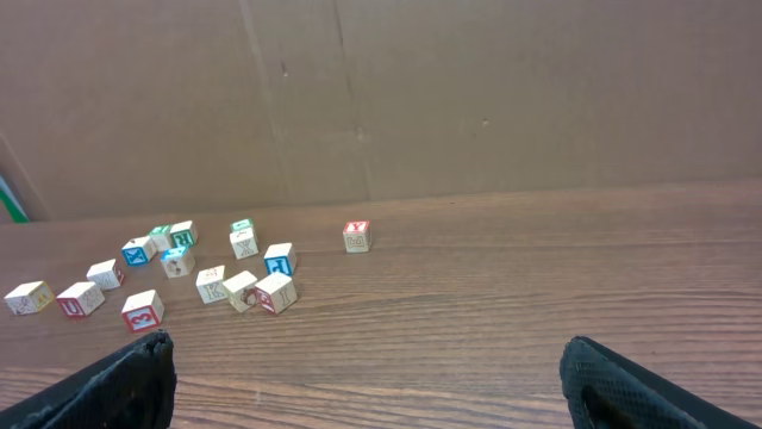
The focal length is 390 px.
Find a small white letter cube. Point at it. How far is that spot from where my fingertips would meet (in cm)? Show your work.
Where the fingertips would meet: pixel (376, 354), depth ≈ 9.5 cm
Small white letter cube: pixel (276, 290), depth ≈ 41.0 cm
Ahead = object depth - fingertip depth = 41.0 - 9.5 = 31.5 cm
Right of the fingertips ≈ -10.7 cm
Down from the fingertips ≈ 4.7 cm
Straight-line distance = sqrt(ahead^2 + right^2 + down^2) = sqrt(31.5^2 + (-10.7)^2 + 4.7^2) = 33.6 cm
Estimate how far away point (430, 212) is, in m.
0.59
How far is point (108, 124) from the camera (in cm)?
72.6
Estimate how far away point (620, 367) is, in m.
0.07
